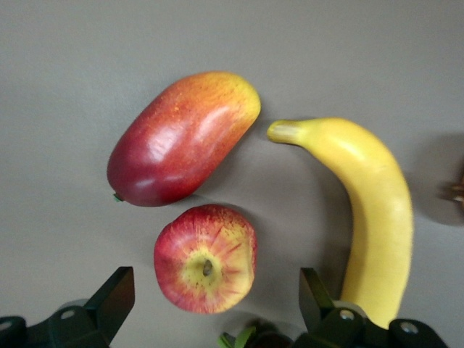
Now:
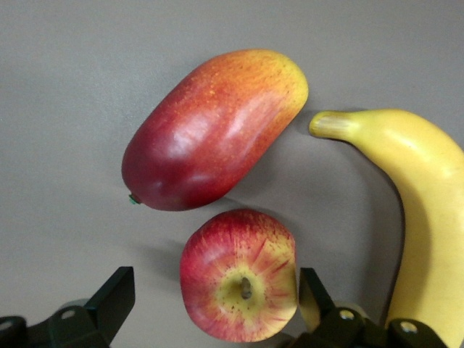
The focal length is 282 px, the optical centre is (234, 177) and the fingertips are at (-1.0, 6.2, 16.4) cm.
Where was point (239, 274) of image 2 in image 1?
[202, 256]
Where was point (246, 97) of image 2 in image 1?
[204, 112]
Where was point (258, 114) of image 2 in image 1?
[215, 125]
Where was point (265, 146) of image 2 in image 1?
[224, 150]
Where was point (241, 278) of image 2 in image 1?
[205, 260]
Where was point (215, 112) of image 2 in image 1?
[179, 124]
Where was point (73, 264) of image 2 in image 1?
[69, 256]
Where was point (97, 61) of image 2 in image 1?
[87, 82]
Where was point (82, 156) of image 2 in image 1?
[75, 162]
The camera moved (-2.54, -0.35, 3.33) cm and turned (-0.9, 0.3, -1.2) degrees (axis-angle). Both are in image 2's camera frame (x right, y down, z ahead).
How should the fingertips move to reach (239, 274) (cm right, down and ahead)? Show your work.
Match in image 1: (202, 256)
Lens distortion: small
Without the rotation = (202, 256) rotated by (0.9, -0.3, 1.2) degrees = (199, 251)
Parallax in x = 199 - 239 = -40 px
Pixels from centre = 199 - 234 = -35 px
Depth = (focal length · move right - pixels from centre · move ahead) / parallax = (282 · (-2.54) - (-35) · 3.33) / (-40) = (-716.28 - (-116.55)) / (-40) = -599.73 / (-40) = 15.0 cm
Right of the camera = (x - centre x) · depth / focal length = (239 - 234) · 15.0 / 282 = 0.3 cm
Down from the camera = (y - centre y) · depth / focal length = (274 - 177) · 15.0 / 282 = 5.2 cm
From the fingertips = (right, down, depth) - fingertips = (0.3, 5.2, 15.0) - (-1.0, 6.2, 16.4) = (1.3, -1.0, -1.4) cm
Between the fingers? maybe
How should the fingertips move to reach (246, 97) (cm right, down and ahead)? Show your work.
Match in image 1: (204, 112)
Lens distortion: small
Without the rotation = (204, 112) rotated by (0.9, -0.3, 1.2) degrees = (204, 107)
Parallax in x = 204 - 246 = -42 px
Pixels from centre = 204 - 234 = -30 px
Depth = (focal length · move right - pixels from centre · move ahead) / parallax = (282 · (-2.54) - (-30) · 3.33) / (-42) = (-716.28 - (-99.9)) / (-42) = -616.38 / (-42) = 14.7 cm
Right of the camera = (x - centre x) · depth / focal length = (246 - 234) · 14.7 / 282 = 0.6 cm
Down from the camera = (y - centre y) · depth / focal length = (97 - 177) · 14.7 / 282 = -4.2 cm
From the fingertips = (right, down, depth) - fingertips = (0.6, -4.2, 14.7) - (-1.0, 6.2, 16.4) = (1.6, -10.4, -1.7) cm
Between the fingers? no
